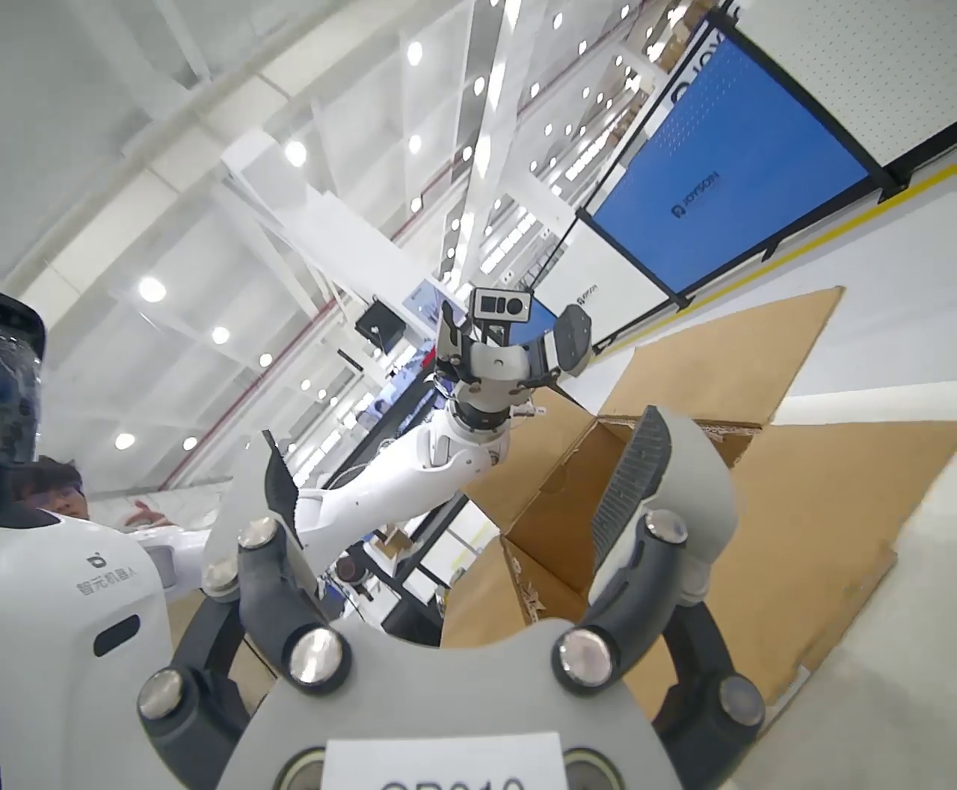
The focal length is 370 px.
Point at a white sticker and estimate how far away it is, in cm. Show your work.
Pixel: (441, 763)
Opposite edges: (325, 760), (563, 760)
Apparent span = 563 − 325 = 238 px
Real span ≈ 3.5 cm
Depth = focal length × real span ÷ apparent span = 370 × 3.5 ÷ 238 = 5.4 cm
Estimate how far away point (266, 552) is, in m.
0.08
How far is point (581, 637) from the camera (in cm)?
6.1
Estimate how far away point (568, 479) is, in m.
0.54
